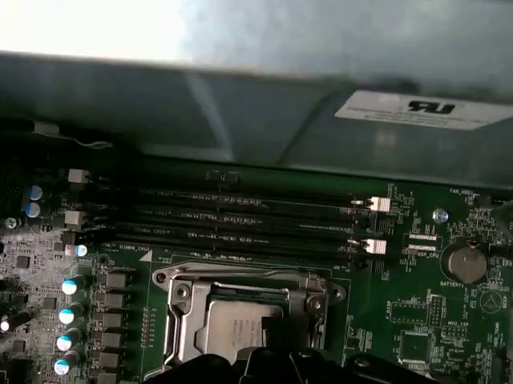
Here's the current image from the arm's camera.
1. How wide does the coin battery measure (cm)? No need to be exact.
2
